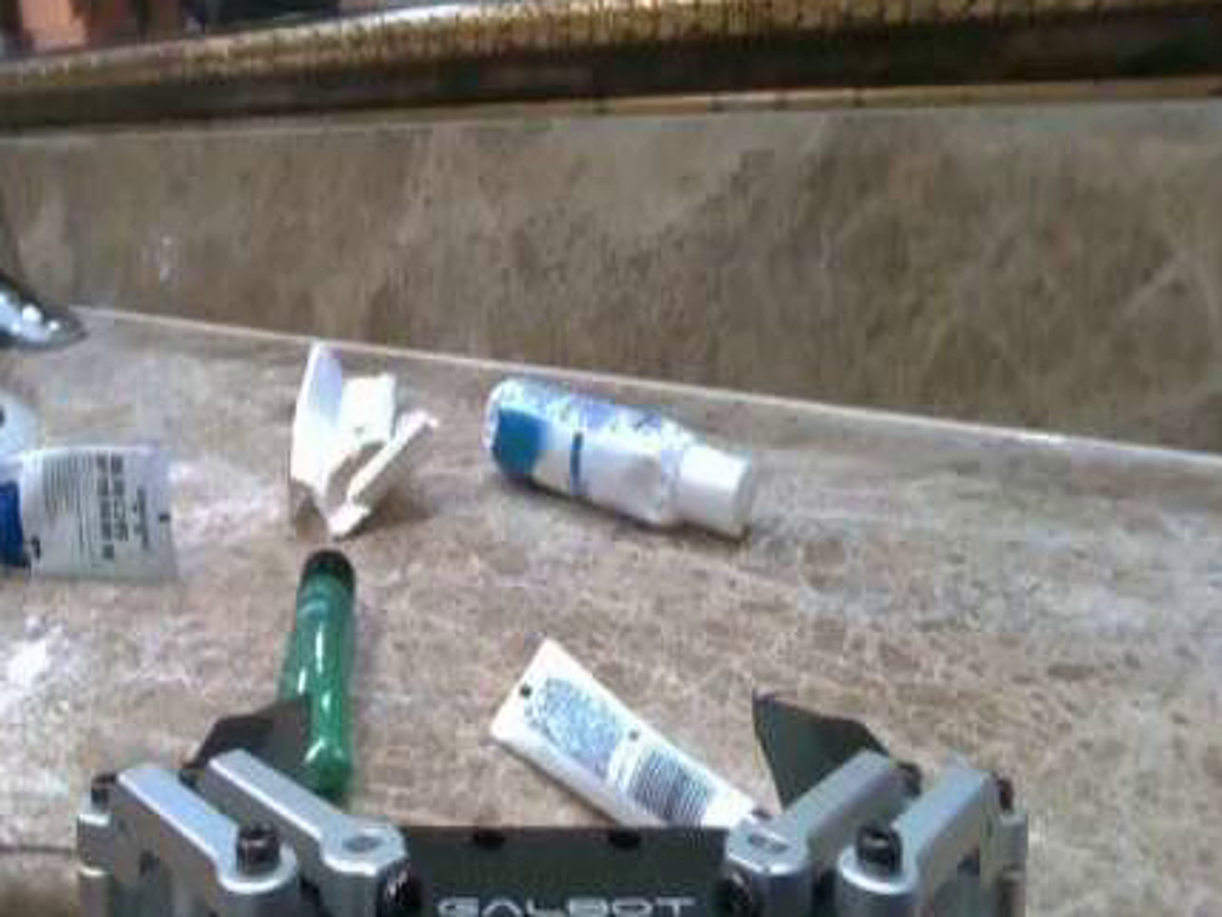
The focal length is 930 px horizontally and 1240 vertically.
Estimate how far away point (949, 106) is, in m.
0.448
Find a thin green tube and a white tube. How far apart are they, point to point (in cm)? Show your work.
Thin green tube: at (337, 619), depth ≈ 36.9 cm
White tube: at (633, 462), depth ≈ 42.7 cm
Gap across the image ≈ 13.5 cm
Depth gap = 42.7 - 36.9 = 5.8 cm
Total distance = √(gap across the image² + depth gap²) = √(13.5² + 5.8²) = 14.7 cm
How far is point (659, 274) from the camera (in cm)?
55.3
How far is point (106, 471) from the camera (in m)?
0.443
